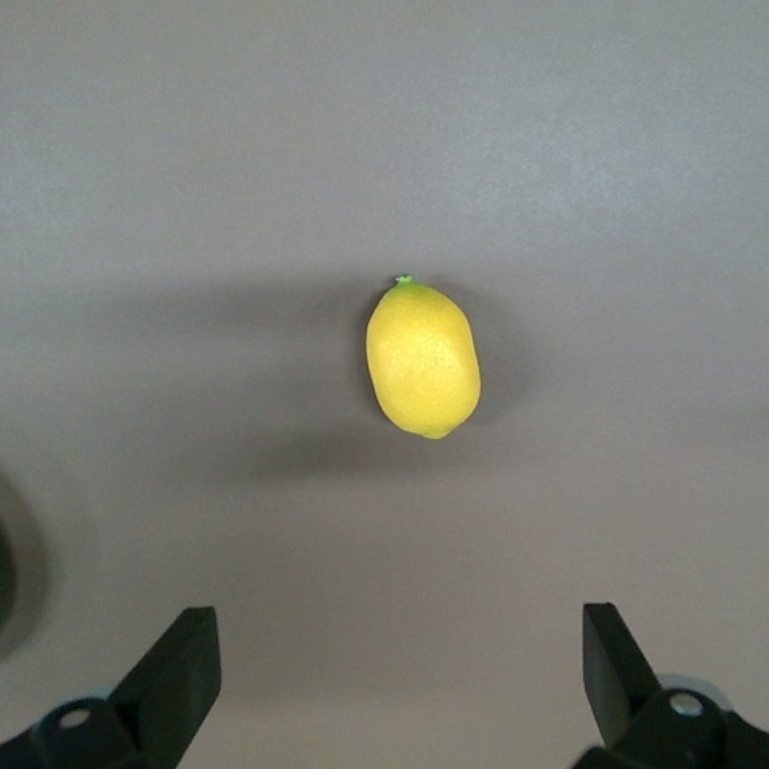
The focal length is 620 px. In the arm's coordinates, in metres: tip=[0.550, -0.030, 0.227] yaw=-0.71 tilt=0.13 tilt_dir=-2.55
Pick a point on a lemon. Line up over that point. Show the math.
Lemon: pixel (423, 361)
Spot straight below the gripper: (430, 419)
Gap right in the picture: about -0.003 m
Gap up in the picture: about 0.033 m
Picture right, in the arm's axes = (cos(yaw), sin(yaw)) = (cos(-0.71), sin(-0.71)) = (0.758, -0.652)
Picture up, in the arm's axes = (-sin(yaw), cos(yaw)) = (0.652, 0.758)
Move = gap right * picture right + gap up * picture up = -0.003 * (0.758, -0.652) + 0.033 * (0.652, 0.758) = (0.019, 0.027) m
Target = tip + move = (0.550, -0.030) + (0.019, 0.027) = (0.569, -0.003) m
Distance to move = sqrt(0.019^2 + 0.027^2) = 0.033 m
Lined up before moving (within 0.02 m)? 0.033 >= 0.02, so no
